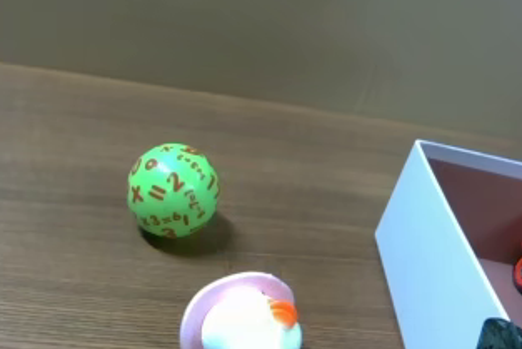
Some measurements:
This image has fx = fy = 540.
Taking min over x of the image's centre point and the green ball, which would be picked, the centre or the object?
The object.
Reading the photo row by row from the bottom, which of the green ball or the pink hat would you reach first?
The pink hat.
Seen through the front of a slide of this image, which side holds the green ball, right or left?
Left.
If this photo were flipped upside down, would the green ball appear above the pink hat?
No.
